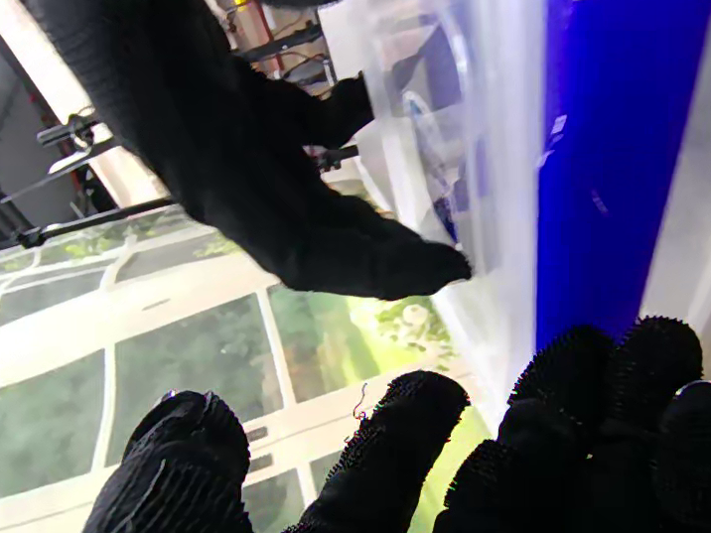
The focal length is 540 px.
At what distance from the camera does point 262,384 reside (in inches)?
23.84

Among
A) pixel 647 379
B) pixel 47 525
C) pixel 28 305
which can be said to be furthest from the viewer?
pixel 28 305

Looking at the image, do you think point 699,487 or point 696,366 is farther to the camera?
point 696,366

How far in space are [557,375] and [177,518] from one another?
8.2cm

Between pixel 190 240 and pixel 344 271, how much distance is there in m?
0.79

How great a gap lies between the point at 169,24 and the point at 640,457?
155 millimetres

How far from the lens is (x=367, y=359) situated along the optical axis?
60.8 cm

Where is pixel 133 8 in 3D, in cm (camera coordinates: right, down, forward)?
(-5.4, -6.2, 14.2)

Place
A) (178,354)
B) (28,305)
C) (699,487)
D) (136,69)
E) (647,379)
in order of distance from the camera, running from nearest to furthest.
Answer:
(699,487) → (647,379) → (136,69) → (178,354) → (28,305)

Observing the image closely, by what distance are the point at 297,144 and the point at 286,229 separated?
4.8 centimetres

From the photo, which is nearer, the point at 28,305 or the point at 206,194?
the point at 206,194

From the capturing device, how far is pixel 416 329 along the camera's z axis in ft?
2.08

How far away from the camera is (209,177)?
16.3 cm

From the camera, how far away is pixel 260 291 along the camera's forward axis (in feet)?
2.48

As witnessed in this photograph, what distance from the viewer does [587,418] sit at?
111 mm

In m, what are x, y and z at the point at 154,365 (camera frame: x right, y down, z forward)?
(-0.244, 0.123, 0.672)

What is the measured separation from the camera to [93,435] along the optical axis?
591 millimetres

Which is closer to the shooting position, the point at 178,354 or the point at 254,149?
the point at 254,149

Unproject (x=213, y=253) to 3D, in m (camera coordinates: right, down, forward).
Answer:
(-0.218, -0.017, 0.862)

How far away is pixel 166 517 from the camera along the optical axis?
84mm

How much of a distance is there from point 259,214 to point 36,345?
0.72 metres

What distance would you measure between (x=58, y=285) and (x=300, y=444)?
553mm

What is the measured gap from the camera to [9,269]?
3.104 feet
